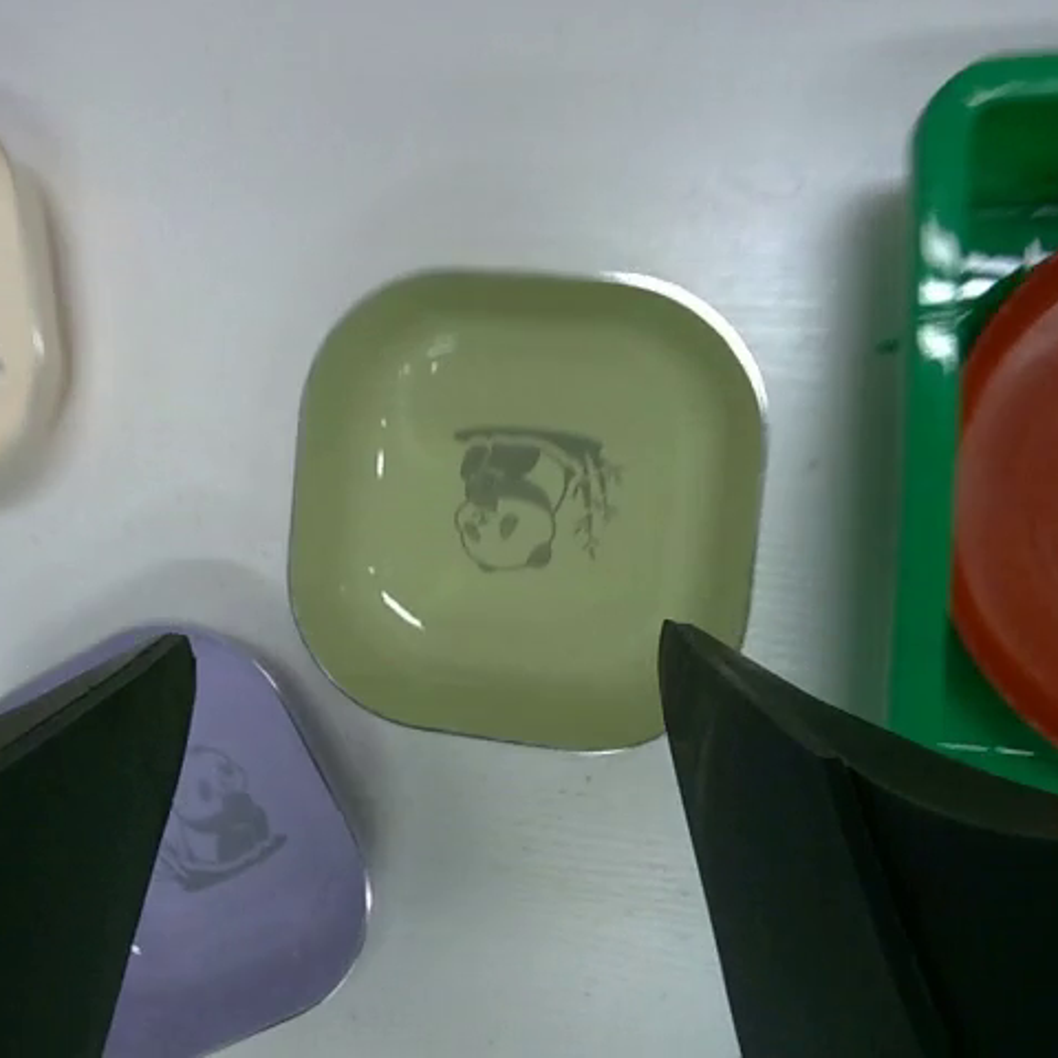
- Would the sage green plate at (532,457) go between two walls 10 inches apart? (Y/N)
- Y
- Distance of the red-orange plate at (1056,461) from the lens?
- 10 inches
